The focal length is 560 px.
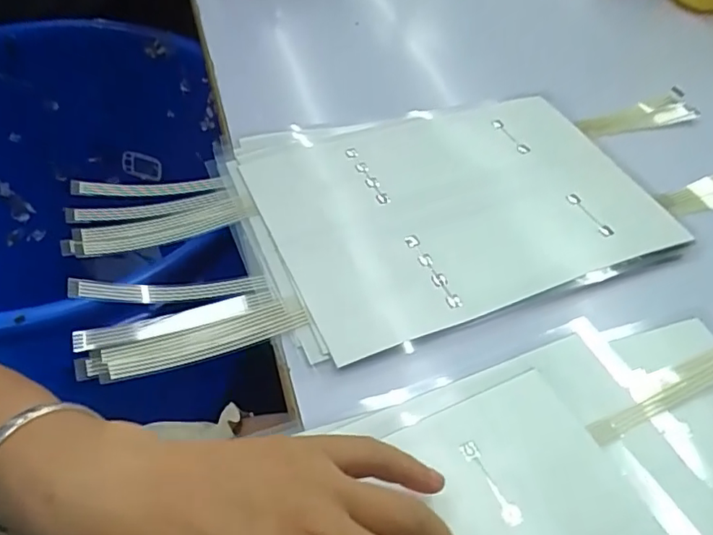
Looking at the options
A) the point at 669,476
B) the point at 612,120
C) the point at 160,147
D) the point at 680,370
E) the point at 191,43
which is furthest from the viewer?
the point at 160,147

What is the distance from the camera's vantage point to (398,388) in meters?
0.291

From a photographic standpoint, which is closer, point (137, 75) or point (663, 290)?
point (663, 290)

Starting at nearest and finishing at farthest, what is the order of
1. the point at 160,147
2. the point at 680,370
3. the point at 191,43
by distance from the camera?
1. the point at 680,370
2. the point at 191,43
3. the point at 160,147

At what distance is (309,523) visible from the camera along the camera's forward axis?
7.50 inches

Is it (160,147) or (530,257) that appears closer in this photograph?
(530,257)

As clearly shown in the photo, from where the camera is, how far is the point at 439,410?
0.287 metres

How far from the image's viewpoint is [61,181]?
895mm

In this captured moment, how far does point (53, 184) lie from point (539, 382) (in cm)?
86.4

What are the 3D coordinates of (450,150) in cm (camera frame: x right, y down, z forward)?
(6.8, -8.5, 41.0)

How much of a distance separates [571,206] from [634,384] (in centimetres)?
13.0

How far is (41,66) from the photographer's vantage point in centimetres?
78.5

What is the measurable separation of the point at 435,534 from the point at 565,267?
19.3cm

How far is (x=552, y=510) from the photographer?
0.854 ft

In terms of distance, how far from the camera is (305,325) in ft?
1.008

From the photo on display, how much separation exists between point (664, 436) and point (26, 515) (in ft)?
0.954

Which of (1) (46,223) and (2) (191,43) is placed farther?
(1) (46,223)

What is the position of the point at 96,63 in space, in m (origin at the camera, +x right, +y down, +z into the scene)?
(-0.376, -0.294, 0.789)

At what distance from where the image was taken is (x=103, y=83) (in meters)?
0.811

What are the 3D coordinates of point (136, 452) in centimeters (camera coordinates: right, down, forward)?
(-8.3, 6.9, 20.5)

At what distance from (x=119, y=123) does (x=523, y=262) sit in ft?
2.409

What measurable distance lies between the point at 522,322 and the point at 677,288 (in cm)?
11.6

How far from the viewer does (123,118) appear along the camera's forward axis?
85.1 centimetres
